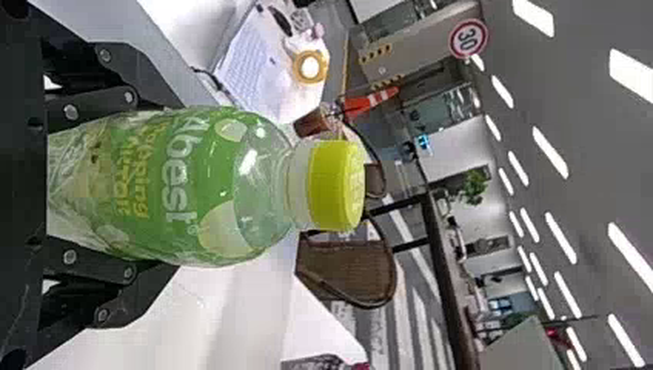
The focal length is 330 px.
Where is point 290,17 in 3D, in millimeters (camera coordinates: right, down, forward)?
(-149, -675, 1348)

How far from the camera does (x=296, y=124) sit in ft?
3.284

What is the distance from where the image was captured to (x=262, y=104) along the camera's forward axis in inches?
34.11

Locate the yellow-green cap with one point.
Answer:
[336, 185]

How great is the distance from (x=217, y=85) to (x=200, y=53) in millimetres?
79

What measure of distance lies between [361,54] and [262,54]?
7213mm

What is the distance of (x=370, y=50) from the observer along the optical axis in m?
7.556

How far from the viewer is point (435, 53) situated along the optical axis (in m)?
7.392

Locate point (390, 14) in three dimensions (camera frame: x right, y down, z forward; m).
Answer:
(1.815, -4.840, 9.481)

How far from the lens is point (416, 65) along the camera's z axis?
24.830 ft

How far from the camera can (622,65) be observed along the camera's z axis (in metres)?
2.939

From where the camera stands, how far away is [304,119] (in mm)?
999

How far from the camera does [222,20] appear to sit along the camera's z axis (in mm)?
843

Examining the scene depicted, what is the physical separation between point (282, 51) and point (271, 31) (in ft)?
0.237
